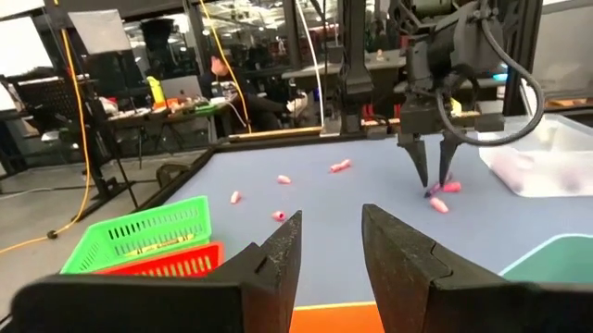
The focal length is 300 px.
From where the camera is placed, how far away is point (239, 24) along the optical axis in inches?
134.41

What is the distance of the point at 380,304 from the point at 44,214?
3.54 m

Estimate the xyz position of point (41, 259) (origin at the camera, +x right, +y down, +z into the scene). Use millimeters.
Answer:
(-1739, 606, 2001)

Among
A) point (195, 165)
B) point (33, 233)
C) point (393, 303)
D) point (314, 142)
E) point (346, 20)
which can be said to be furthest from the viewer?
point (33, 233)

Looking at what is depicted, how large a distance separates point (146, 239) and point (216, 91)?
7.307 ft

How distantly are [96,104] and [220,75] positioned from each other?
97.0 centimetres

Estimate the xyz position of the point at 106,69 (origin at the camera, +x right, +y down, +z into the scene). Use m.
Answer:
(-2.145, -1.111, 3.301)

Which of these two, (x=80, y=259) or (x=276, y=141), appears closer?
(x=80, y=259)

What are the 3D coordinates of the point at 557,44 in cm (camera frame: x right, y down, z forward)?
(99.7, -48.3, 114.8)

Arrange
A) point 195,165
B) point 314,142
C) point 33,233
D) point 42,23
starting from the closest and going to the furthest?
point 195,165, point 314,142, point 33,233, point 42,23

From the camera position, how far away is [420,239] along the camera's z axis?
0.257 ft

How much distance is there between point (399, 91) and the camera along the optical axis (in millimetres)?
991

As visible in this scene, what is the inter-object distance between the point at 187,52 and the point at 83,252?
3.55 m

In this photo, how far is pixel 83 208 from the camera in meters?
2.65

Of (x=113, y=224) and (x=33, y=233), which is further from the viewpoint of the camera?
(x=33, y=233)

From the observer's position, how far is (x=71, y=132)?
2114 millimetres

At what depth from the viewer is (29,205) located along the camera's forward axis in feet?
9.65

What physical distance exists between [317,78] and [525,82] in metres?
0.67

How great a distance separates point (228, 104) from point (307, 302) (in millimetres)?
2168

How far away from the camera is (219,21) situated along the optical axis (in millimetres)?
3400

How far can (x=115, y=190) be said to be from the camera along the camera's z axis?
291.5 centimetres

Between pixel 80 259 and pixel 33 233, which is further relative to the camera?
pixel 33 233

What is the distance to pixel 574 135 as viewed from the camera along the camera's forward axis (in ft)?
1.53
